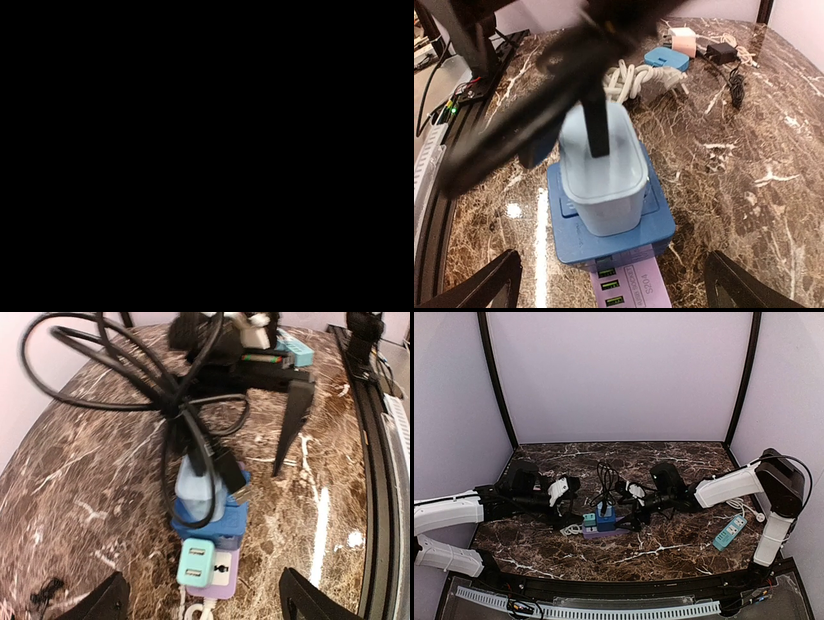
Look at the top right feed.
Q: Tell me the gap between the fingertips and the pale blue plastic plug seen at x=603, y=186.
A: 4.6 cm
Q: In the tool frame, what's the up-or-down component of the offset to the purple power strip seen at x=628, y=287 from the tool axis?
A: down: 5.2 cm
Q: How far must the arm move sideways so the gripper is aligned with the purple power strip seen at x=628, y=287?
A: right: 1.1 cm
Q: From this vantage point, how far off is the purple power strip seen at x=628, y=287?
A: 13.2 cm
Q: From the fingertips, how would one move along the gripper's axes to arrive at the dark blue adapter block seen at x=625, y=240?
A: right: 0.6 cm / up: 1.0 cm / forward: 0.8 cm
